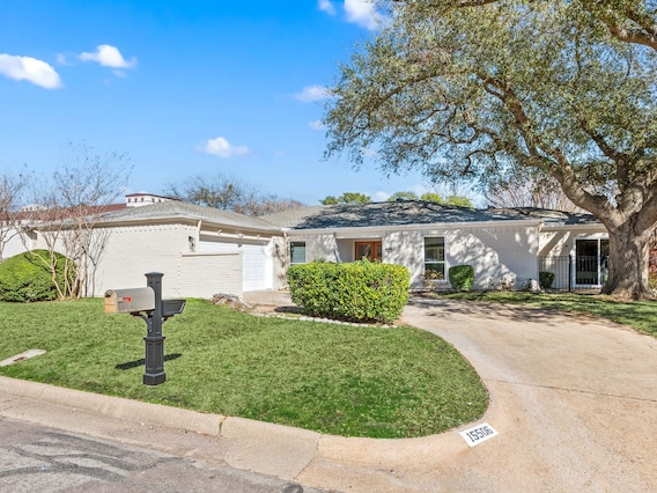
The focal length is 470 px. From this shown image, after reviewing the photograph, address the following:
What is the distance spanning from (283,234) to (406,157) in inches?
240

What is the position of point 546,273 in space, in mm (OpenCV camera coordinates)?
(8314, 1040, 18103)

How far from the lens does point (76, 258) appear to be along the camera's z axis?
591 inches

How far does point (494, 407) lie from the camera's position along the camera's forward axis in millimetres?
4842

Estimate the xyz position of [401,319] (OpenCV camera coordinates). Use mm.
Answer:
(1608, 1615, 10319)

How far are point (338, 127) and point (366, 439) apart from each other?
12781 millimetres

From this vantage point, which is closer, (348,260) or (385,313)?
(385,313)

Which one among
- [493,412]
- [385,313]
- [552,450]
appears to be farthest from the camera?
[385,313]

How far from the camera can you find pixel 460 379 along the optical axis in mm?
5774

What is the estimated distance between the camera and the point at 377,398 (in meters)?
4.88

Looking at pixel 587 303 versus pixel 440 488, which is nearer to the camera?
pixel 440 488

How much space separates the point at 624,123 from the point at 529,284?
6268 millimetres

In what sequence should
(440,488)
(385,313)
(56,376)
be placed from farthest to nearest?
1. (385,313)
2. (56,376)
3. (440,488)

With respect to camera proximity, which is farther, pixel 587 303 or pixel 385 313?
pixel 587 303

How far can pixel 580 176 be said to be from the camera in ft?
51.5

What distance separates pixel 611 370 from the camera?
6375 mm

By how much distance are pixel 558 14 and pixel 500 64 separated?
5.32ft

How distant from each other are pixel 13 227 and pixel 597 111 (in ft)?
63.7

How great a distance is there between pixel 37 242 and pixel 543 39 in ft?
57.9

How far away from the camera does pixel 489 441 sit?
414cm

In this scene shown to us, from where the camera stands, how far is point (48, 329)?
860 centimetres

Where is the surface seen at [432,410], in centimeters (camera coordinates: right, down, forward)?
(101, 161, 461)

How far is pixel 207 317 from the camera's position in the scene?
10.1 m
